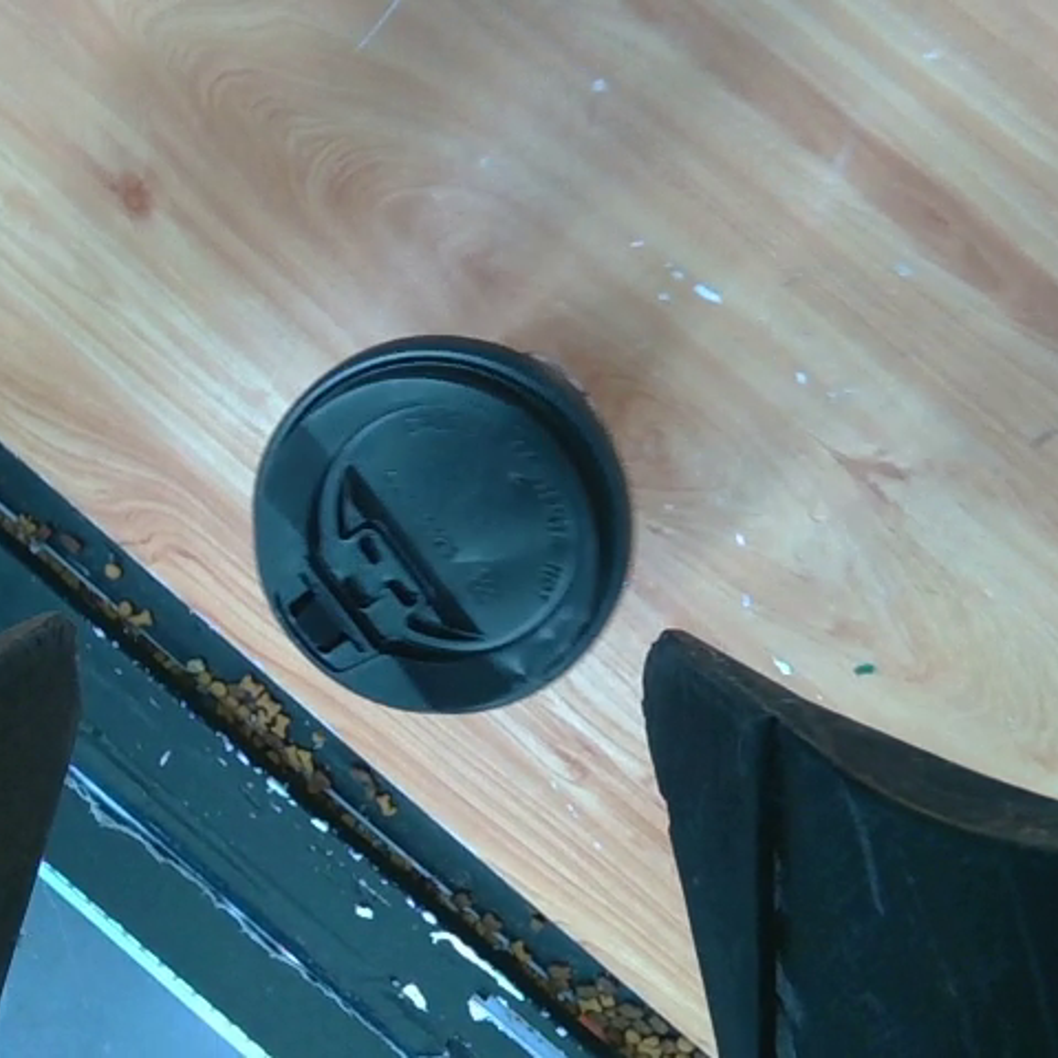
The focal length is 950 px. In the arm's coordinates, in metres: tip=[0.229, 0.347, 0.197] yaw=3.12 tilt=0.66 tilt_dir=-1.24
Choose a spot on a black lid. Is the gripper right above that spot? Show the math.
Black lid: at (441, 483)
Going straight down, the gripper lands at: (449, 529)
Offset right in the picture ≈ -0.001 m
Offset up in the picture ≈ 0.010 m
Picture right, in the arm's axes = (cos(yaw), sin(yaw)) = (cos(3.12), sin(3.12)) = (-1.000, 0.022)
Picture up, in the arm's axes = (-sin(yaw), cos(yaw)) = (-0.022, -1.000)
Move = offset right * picture right + offset up * picture up = -0.001 * (-1.000, 0.022) + 0.010 * (-0.022, -1.000) = (0.001, -0.010) m
Goal = tip + move = (0.229, 0.347) + (0.001, -0.010) = (0.230, 0.337) m
Distance to move = sqrt(0.001^2 + (-0.010)^2) = 0.010 m
Lined up (within 0.02 m)? 0.010 < 0.02, so yes
